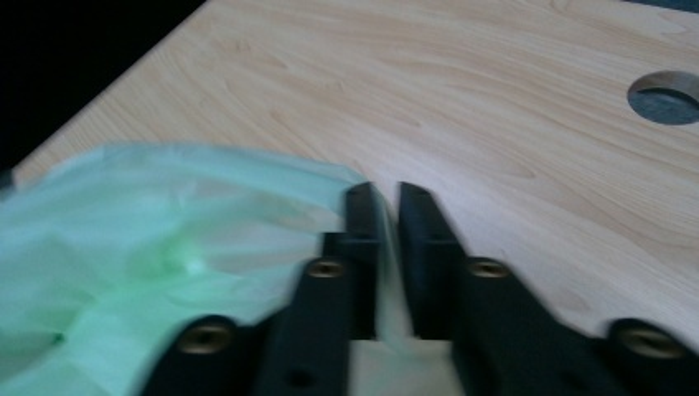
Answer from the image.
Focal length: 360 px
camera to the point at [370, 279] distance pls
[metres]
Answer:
Roughly 0.078 metres
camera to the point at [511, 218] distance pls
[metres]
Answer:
Roughly 0.242 metres
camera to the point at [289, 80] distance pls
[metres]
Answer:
Roughly 0.380 metres
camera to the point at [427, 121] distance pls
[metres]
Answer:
Roughly 0.301 metres
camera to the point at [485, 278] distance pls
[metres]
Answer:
Roughly 0.068 metres
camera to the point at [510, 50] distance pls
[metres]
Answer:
Roughly 0.313 metres
